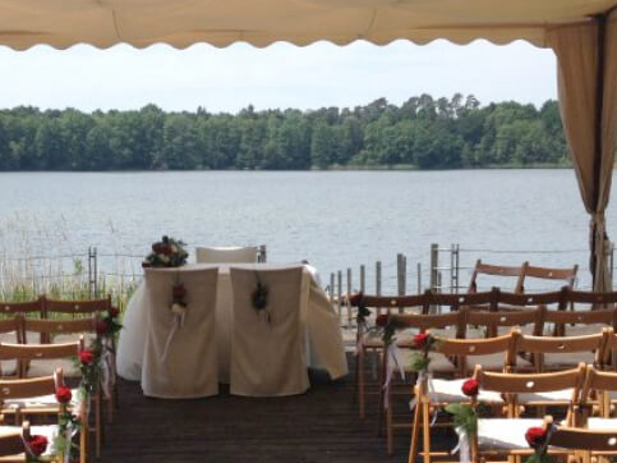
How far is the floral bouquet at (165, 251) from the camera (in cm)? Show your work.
Opposite edges: (145, 257), (188, 256)
True size ≈ 30.5 cm
Apparent size = sqrt((188 - 145)^2 + (257 - 256)^2) = 43 px
Focal length ≈ 970 px
Depth = focal length * true size / apparent size = 970 * 30.5 / 43 = 688.0 cm
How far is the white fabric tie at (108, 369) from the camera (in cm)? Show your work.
Opposite edges: (107, 340), (108, 398)
True size ≈ 35.4 cm
Apparent size = sqrt((108 - 107)^2 + (398 - 340)^2) = 58 px
Depth = focal length * true size / apparent size = 970 * 35.4 / 58 = 592.0 cm
